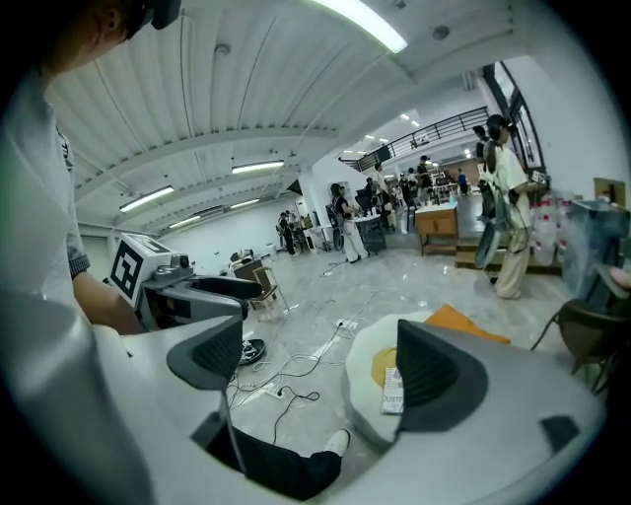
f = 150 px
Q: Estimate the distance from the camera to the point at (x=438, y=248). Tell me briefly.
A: The point at (x=438, y=248) sits about 1.97 m away.
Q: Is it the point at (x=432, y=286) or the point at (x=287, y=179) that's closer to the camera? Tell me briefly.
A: Pretty sure it's the point at (x=432, y=286).
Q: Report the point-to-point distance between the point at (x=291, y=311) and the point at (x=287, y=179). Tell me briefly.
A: roughly 4.16 m
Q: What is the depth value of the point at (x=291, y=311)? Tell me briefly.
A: 1.94 m, roughly.
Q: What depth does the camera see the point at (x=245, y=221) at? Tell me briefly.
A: That's 4.50 m.
